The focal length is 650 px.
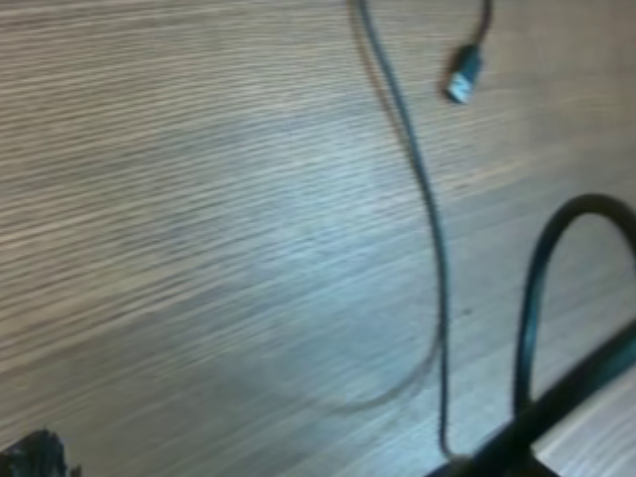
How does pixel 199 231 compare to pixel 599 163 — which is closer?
pixel 199 231

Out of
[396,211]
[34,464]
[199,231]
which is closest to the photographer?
[34,464]

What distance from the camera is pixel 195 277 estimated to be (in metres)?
0.237

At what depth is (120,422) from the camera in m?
0.217

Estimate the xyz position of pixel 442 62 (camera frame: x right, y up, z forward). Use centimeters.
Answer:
(6.2, 8.9, 32.9)

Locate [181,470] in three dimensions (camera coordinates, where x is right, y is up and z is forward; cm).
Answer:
(-4.9, -8.4, 23.0)

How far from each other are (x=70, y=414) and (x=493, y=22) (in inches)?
11.45

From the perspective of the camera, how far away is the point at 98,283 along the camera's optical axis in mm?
215

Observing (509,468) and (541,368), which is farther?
(541,368)

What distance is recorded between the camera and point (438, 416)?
0.314 meters

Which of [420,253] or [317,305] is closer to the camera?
[317,305]

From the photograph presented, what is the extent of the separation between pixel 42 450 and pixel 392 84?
10.04 inches

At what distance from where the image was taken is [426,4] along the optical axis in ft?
1.065

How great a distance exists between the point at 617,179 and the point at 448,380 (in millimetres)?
201

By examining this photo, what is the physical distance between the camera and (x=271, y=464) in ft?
0.831

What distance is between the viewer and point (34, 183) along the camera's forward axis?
0.668 ft

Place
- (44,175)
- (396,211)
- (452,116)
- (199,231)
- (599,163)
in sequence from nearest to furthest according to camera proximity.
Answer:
1. (44,175)
2. (199,231)
3. (396,211)
4. (452,116)
5. (599,163)

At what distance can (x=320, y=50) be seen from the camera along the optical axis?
28.1cm

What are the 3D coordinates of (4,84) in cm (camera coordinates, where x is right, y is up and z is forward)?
(-10.0, 4.9, 20.0)

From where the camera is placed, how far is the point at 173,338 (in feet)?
0.757

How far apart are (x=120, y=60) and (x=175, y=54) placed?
2.3 centimetres

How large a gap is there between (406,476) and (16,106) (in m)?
0.226

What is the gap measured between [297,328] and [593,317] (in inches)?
8.86
